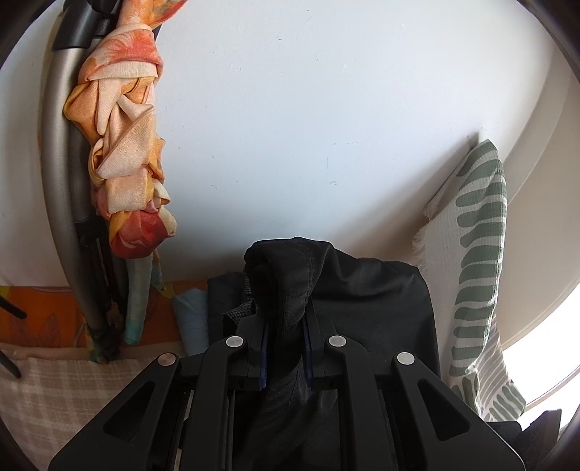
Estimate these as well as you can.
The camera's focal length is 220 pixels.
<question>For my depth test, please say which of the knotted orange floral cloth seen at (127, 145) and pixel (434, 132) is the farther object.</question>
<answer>pixel (434, 132)</answer>
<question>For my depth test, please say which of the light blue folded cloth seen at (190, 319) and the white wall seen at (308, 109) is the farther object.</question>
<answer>light blue folded cloth</answer>
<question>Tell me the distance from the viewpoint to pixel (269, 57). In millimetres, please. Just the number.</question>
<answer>119</answer>
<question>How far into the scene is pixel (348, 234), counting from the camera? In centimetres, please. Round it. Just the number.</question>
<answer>37</answer>
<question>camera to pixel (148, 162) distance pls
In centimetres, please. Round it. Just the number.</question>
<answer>9</answer>
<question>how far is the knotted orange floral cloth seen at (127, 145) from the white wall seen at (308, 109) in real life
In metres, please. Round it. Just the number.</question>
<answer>0.15</answer>
